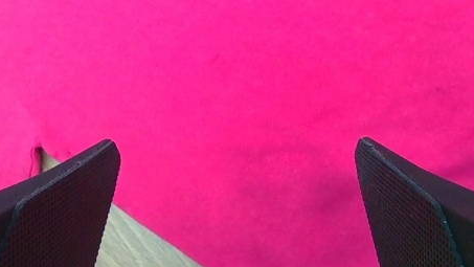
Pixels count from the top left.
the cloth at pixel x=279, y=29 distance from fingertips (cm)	16.7
